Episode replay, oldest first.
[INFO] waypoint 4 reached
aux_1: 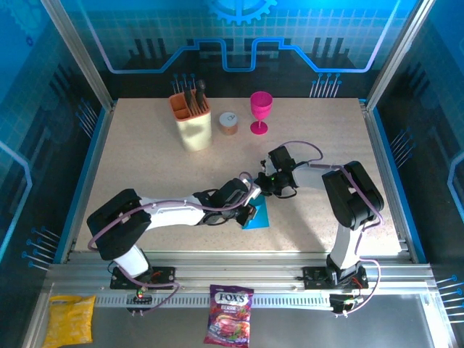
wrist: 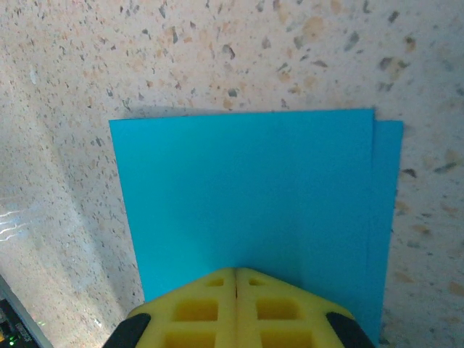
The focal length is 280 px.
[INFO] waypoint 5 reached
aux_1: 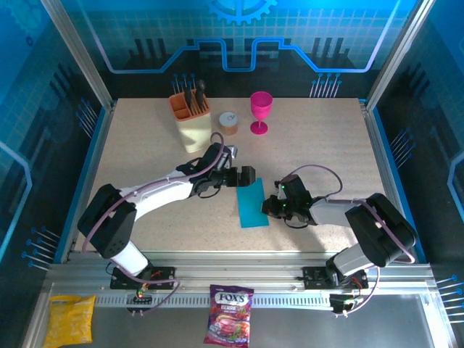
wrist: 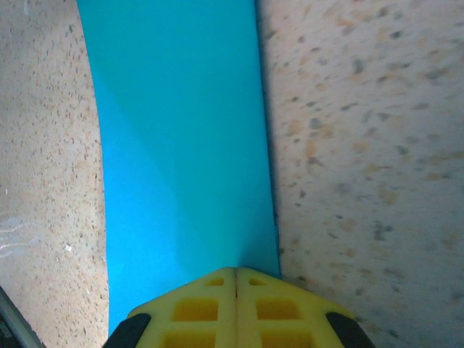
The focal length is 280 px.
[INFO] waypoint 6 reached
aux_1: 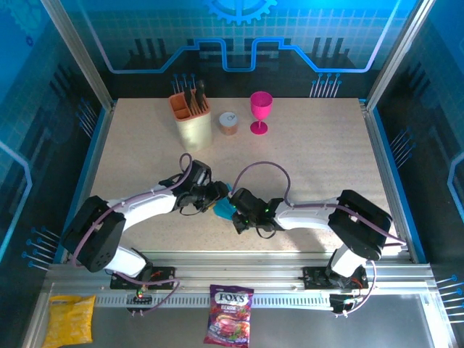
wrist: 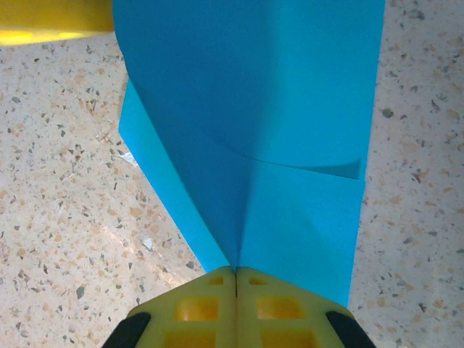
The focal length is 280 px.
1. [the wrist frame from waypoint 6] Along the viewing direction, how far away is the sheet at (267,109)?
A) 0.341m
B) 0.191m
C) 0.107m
C) 0.107m
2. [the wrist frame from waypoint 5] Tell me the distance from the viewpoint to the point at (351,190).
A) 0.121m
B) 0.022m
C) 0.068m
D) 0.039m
C) 0.068m
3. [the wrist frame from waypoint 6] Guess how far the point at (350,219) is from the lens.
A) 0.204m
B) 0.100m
B) 0.100m
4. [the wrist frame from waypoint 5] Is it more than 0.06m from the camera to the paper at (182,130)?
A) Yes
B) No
A) Yes
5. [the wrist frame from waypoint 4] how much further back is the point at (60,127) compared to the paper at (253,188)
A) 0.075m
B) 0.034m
A) 0.075m
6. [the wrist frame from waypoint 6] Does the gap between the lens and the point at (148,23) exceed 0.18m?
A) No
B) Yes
A) No
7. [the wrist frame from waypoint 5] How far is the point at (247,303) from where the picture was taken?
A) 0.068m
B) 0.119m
A) 0.068m
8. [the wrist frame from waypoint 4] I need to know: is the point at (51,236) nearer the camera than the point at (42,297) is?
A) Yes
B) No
A) Yes
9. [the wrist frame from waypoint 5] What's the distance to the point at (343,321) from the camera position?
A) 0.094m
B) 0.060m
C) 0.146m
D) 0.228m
B) 0.060m
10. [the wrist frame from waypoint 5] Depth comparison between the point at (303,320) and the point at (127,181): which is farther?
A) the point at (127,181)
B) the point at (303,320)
A) the point at (127,181)
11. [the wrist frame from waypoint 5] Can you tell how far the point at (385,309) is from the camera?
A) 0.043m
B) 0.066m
B) 0.066m
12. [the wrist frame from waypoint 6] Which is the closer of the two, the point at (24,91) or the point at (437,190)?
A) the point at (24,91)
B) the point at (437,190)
B) the point at (437,190)
